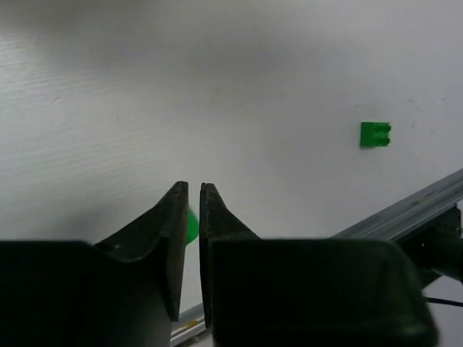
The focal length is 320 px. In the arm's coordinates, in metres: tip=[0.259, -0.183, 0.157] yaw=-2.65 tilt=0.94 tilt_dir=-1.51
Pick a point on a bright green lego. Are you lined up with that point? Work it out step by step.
Bright green lego: at (374, 132)
Spot straight below the gripper: (116, 163)
Offset right in the image ≈ 0.316 m
Offset up in the image ≈ 0.028 m
Image right, in the arm's axes = (cos(yaw), sin(yaw)) = (cos(-2.65), sin(-2.65)) = (-0.882, -0.472)
Image up, in the arm's axes = (-sin(yaw), cos(yaw)) = (0.472, -0.882)
Move = offset right · image right + offset up · image up = 0.316 · (-0.882, -0.472) + 0.028 · (0.472, -0.882) = (-0.265, -0.174) m
Goal = tip + move = (0.259, -0.183) + (-0.265, -0.174) = (-0.006, -0.357) m
Length of the move = √((-0.265)² + (-0.174)²) = 0.317 m
Lined up (within 0.02 m)? 0.317 ≥ 0.02, so no
